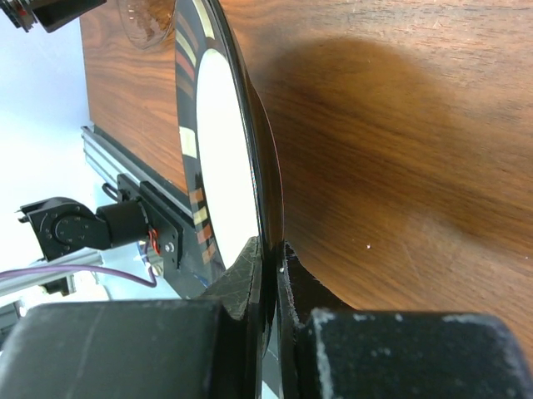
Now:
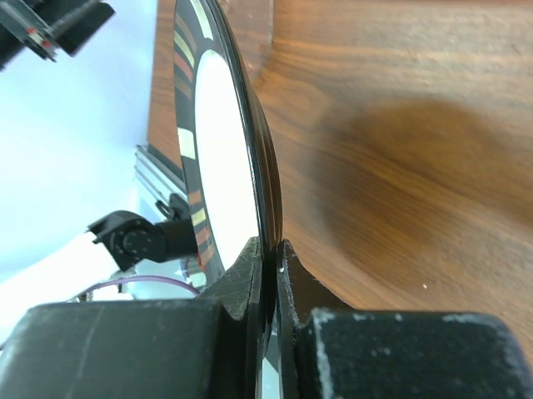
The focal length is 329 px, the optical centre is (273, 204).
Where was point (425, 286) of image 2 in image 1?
[368, 246]
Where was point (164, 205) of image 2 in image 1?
[112, 187]
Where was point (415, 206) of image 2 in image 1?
[350, 155]
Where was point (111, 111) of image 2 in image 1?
[44, 91]
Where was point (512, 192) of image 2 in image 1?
[451, 123]
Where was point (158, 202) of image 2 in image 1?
[105, 184]
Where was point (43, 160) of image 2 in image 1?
out of view
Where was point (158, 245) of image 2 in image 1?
[98, 231]
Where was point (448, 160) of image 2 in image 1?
[378, 94]
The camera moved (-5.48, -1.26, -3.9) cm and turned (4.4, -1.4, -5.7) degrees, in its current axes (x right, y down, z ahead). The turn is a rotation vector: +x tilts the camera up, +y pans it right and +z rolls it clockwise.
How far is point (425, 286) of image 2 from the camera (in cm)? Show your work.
Match in image 1: (368, 246)
Lens distortion: small
Without the rotation = (368, 246) rotated by (-4.4, 1.4, 5.7) degrees = (372, 282)
Parallax in x = 372 - 425 = -53 px
Pixels from centre = 372 - 273 = 99 px
Depth = (focal length * move right - pixels from centre * move ahead) / parallax = (329 * (-5.48) - 99 * (-3.9)) / (-53) = (-1802.92 - (-386.1)) / (-53) = -1416.82 / (-53) = 26.7 cm
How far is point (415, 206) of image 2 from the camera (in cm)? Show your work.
Match in image 1: (350, 155)
Lens distortion: small
Without the rotation = (350, 155) rotated by (-4.4, 1.4, 5.7) degrees = (361, 189)
Parallax in x = 361 - 415 = -54 px
Pixels from centre = 361 - 273 = 88 px
Depth = (focal length * move right - pixels from centre * move ahead) / parallax = (329 * (-5.48) - 88 * (-3.9)) / (-54) = (-1802.92 - (-343.2)) / (-54) = -1459.72 / (-54) = 27.0 cm
